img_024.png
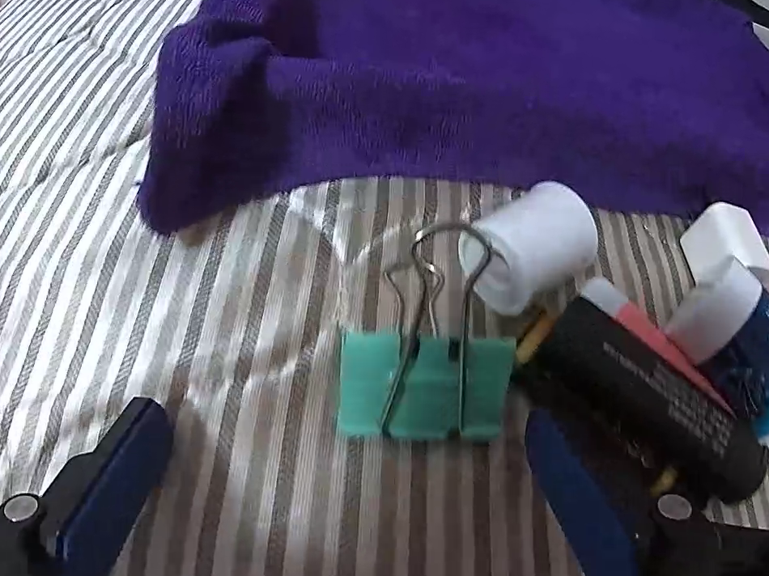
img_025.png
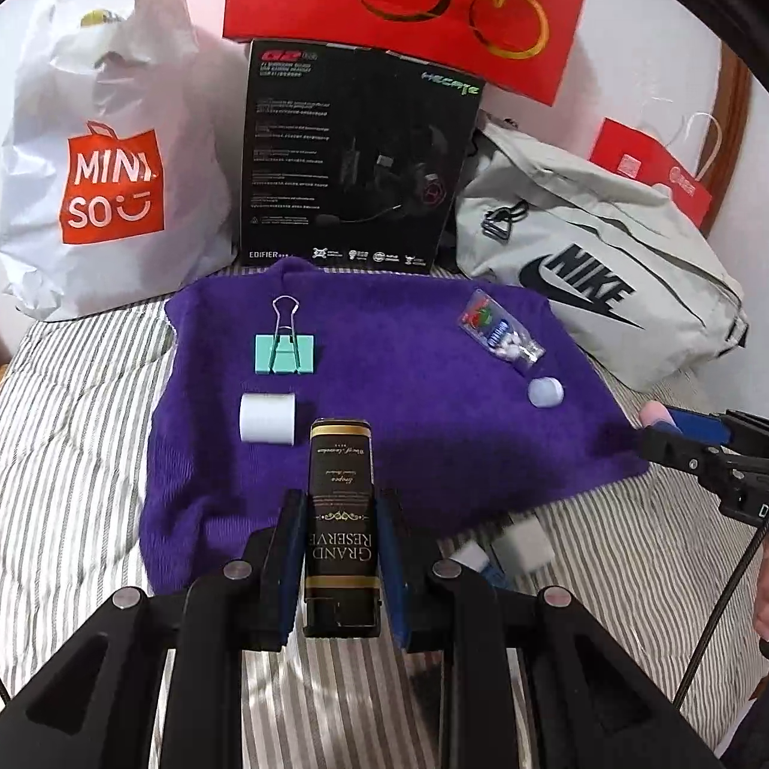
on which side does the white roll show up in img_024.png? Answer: Right.
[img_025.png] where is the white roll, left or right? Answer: Left.
